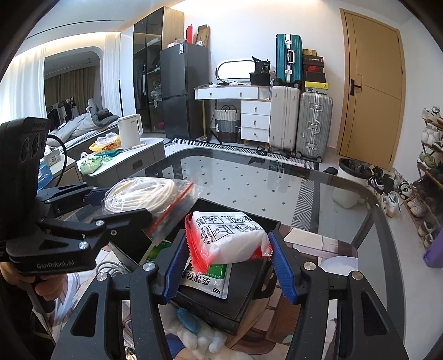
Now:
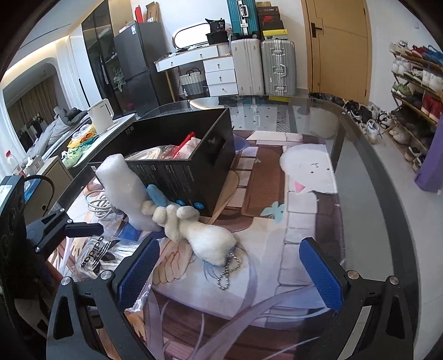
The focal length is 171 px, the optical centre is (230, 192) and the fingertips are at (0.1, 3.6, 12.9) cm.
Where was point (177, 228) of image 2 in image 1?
[205, 354]
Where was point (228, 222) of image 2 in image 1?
[251, 344]
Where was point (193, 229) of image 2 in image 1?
[220, 356]
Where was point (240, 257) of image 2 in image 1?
out of view
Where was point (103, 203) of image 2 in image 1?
[112, 271]
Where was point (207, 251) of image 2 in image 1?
out of view
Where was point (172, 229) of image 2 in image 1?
[200, 354]
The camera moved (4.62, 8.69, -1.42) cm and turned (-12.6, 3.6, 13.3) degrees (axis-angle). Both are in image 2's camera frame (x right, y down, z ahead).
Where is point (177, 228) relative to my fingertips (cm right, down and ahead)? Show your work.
Match in image 1: (205, 354)
Lens distortion: too large to triangulate
Estimated depth ≈ 13.3 cm
Right of the camera ≈ -4.3 cm
Down from the camera ≈ 3.0 cm
Offset = (right, down, depth) − fingertips = (-4.3, 3.0, 13.3) − (0.1, 3.6, 12.9) = (-4.4, -0.6, 0.4) cm
Would the fingertips close on that exact spot? maybe
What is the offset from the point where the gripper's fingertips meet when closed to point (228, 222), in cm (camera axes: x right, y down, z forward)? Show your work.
Match in image 1: (251, 344)
Lens distortion: too large to triangulate
Estimated depth ≈ 16.6 cm
Right of the camera = (x − centre x) × depth ÷ focal length = (228 − 230) × 16.6 ÷ 171 = -0.2 cm
Down from the camera = (y − centre y) × depth ÷ focal length = (222 − 192) × 16.6 ÷ 171 = 2.9 cm
Offset = (right, down, depth) − fingertips = (-0.2, 2.9, 16.6) − (0.1, 3.6, 12.9) = (-0.3, -0.7, 3.7) cm
Would the fingertips close on that exact spot? no
